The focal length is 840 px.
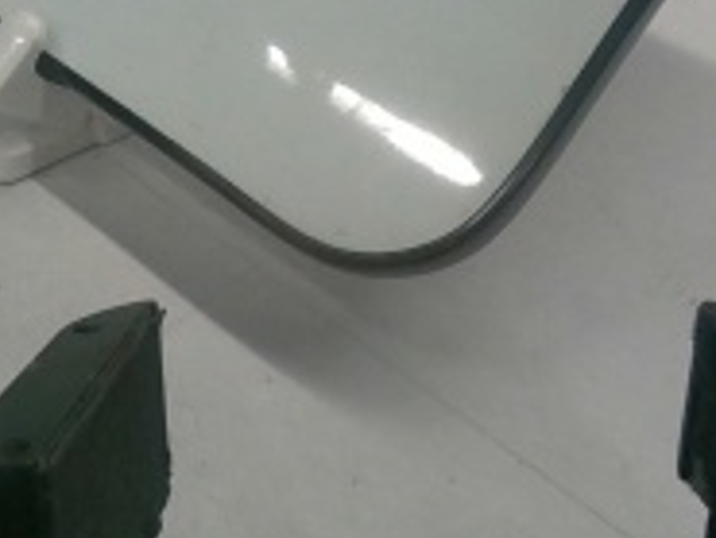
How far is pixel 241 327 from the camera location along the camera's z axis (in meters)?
0.184

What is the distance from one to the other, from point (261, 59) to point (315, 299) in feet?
0.177

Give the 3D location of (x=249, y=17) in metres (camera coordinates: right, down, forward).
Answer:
(-0.022, -0.051, 0.175)

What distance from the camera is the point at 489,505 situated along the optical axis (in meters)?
0.161

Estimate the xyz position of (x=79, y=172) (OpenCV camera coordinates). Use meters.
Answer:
(-0.069, -0.024, 0.210)

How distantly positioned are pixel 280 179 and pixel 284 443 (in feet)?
0.170

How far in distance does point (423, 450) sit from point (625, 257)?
3.29 inches

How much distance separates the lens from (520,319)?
196mm

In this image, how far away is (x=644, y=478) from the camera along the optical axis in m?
0.170

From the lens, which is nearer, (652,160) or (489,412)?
(489,412)

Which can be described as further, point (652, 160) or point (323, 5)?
point (652, 160)

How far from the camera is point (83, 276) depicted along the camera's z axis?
0.187 meters

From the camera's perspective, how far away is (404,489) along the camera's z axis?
161mm

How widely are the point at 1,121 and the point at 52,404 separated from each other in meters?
0.167

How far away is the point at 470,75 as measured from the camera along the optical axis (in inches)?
6.22

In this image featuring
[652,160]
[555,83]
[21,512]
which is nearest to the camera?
[21,512]

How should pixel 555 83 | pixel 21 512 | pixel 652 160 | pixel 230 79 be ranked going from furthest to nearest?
1. pixel 652 160
2. pixel 230 79
3. pixel 555 83
4. pixel 21 512

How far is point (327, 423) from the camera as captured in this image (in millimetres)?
169

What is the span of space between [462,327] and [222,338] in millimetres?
54

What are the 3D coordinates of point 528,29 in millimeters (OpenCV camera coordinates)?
(31, -44, 156)

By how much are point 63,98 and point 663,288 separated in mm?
153

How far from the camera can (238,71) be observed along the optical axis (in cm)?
17.4

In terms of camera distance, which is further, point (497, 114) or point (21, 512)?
point (497, 114)
